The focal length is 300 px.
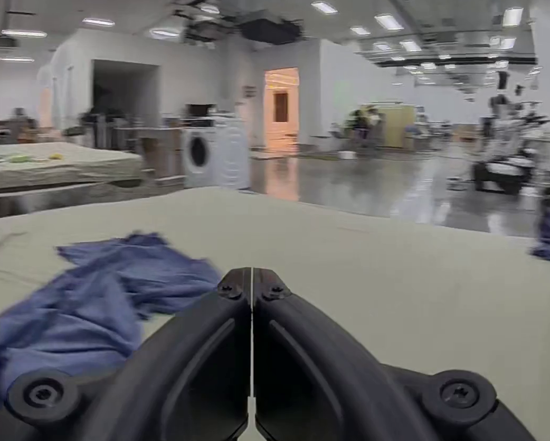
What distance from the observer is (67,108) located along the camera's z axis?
535.6 cm

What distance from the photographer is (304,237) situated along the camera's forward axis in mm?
933

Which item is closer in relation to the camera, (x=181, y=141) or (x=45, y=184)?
(x=45, y=184)

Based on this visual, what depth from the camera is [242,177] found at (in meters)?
3.494

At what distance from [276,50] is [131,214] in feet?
23.512

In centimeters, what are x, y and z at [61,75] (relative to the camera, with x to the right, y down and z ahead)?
(-496.6, -308.9, 516.3)

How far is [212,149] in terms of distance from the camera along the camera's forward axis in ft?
10.149

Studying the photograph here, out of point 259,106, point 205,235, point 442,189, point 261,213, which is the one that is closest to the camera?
point 205,235

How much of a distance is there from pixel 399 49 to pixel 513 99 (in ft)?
14.681

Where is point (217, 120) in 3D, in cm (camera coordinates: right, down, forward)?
(-61.4, -105.0, 301.5)

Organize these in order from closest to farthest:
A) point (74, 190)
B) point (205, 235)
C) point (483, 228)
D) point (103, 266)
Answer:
1. point (103, 266)
2. point (205, 235)
3. point (74, 190)
4. point (483, 228)

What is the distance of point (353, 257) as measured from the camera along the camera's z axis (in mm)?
793

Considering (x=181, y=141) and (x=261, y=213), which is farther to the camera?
(x=181, y=141)

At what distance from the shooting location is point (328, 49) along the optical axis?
6312 mm

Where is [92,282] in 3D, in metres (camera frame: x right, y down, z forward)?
(-0.359, 0.142, 0.532)

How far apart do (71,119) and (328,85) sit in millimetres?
6077

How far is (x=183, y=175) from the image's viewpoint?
3.645m

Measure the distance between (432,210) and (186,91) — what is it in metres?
6.297

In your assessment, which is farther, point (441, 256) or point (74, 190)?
point (74, 190)

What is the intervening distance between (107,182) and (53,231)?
1.082 meters

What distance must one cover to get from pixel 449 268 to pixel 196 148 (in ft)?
10.068

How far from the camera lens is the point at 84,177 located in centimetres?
160.0

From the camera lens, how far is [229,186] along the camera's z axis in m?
3.379
